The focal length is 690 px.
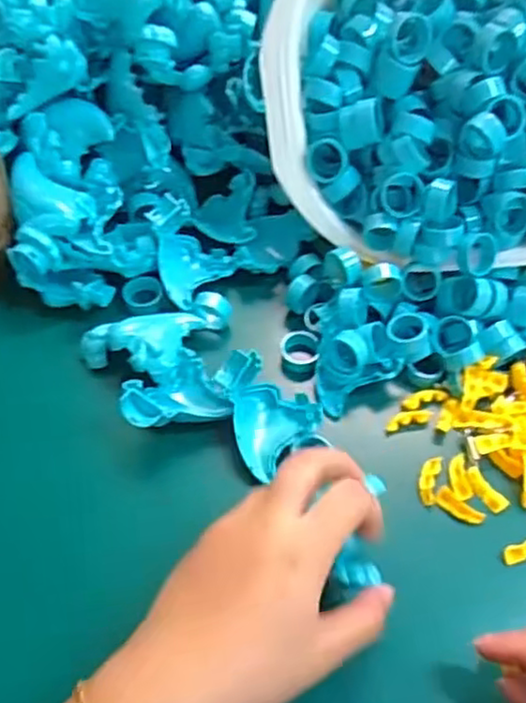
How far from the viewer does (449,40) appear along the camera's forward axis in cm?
43.1

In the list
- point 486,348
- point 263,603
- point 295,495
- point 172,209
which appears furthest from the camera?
point 172,209

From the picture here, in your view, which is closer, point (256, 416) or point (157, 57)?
point (256, 416)

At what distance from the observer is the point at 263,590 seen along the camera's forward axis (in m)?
0.28

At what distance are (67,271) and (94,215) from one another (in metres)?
0.04

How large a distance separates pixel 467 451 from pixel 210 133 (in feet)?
0.93

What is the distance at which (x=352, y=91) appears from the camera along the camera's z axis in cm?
44.5

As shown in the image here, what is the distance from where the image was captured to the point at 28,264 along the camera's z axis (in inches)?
18.06

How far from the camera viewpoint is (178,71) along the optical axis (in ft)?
1.59

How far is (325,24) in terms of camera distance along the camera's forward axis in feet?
1.48

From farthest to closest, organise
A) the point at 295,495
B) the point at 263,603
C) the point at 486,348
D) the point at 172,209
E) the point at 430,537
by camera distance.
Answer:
the point at 172,209, the point at 486,348, the point at 430,537, the point at 295,495, the point at 263,603

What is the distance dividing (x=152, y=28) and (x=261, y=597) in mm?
357

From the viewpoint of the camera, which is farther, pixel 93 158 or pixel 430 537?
pixel 93 158

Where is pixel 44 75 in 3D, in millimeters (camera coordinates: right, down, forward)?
(-131, -163, 453)

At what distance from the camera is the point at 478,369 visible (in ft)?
1.41

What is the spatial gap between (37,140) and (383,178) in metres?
0.22

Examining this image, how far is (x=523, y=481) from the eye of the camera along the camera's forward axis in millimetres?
392

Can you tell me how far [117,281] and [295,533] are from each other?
248 mm

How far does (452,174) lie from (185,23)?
0.649 feet

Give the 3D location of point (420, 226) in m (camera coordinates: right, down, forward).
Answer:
(0.099, -0.075, 0.436)

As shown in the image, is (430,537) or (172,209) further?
(172,209)

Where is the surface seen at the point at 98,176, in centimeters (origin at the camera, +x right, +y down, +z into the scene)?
(-11.2, -11.6, 50.2)

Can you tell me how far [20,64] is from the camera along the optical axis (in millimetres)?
451
